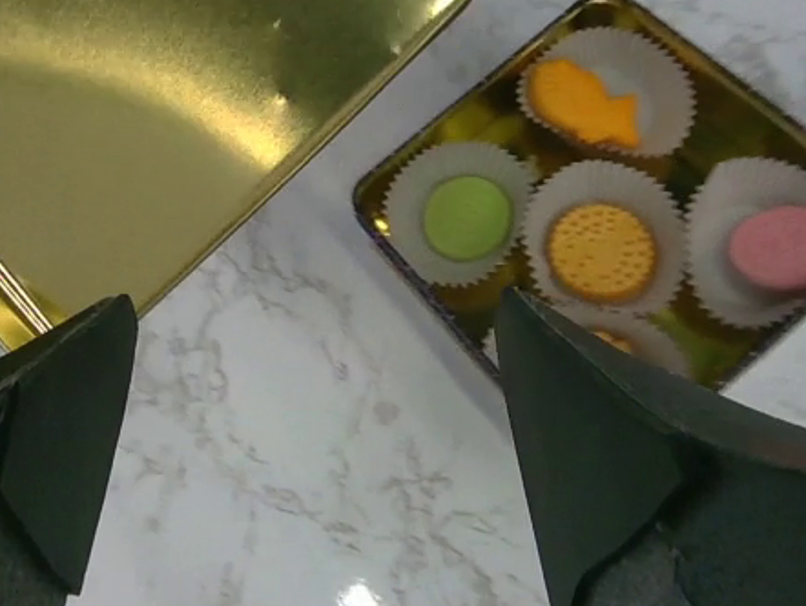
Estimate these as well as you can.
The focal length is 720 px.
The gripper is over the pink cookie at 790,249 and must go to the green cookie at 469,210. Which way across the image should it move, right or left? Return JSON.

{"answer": "left"}

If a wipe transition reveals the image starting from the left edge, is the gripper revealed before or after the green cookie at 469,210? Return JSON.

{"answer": "before"}

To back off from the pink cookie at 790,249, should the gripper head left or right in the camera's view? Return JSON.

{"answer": "left"}

